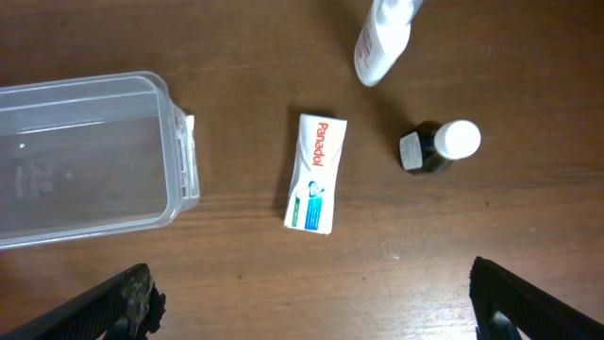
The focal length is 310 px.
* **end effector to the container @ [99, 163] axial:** 0.248 meters
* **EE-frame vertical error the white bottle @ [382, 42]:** up 0.061 meters
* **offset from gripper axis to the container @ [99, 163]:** left 0.232 meters; down 0.069 meters
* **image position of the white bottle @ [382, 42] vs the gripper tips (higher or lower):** higher
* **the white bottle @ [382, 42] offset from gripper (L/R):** right 0.071 meters
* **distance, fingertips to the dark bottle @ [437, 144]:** 0.207 meters
